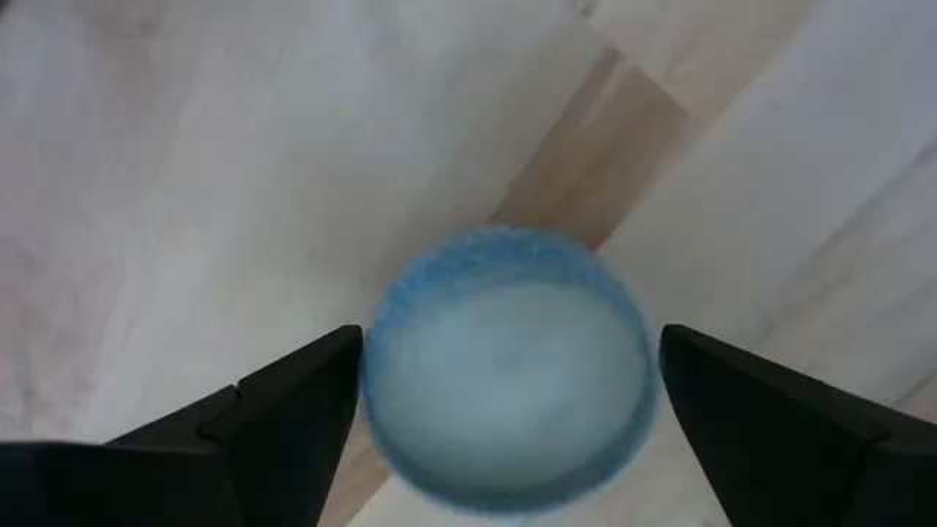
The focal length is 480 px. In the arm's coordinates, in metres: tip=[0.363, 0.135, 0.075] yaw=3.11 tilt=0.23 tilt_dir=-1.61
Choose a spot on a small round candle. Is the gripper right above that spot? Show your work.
Small round candle: at (505, 374)
Spot straight below the gripper: (515, 350)
Error right in the picture ≈ -0.003 m
Error up in the picture ≈ -0.002 m
Picture right, in the arm's axes = (cos(yaw), sin(yaw)) = (cos(3.11), sin(3.11)) = (-1.000, 0.032)
Picture up, in the arm's axes = (-sin(yaw), cos(yaw)) = (-0.032, -1.000)
Move = error right × picture right + error up × picture up = -0.003 × (-1.000, 0.032) + (-0.002) × (-0.032, -1.000) = (0.003, 0.002) m
Goal = tip + move = (0.363, 0.135) + (0.003, 0.002) = (0.366, 0.137) m
Length of the move = √(0.003² + 0.002²) = 0.004 m
Lined up (within 0.02 m)? 0.004 < 0.02, so yes
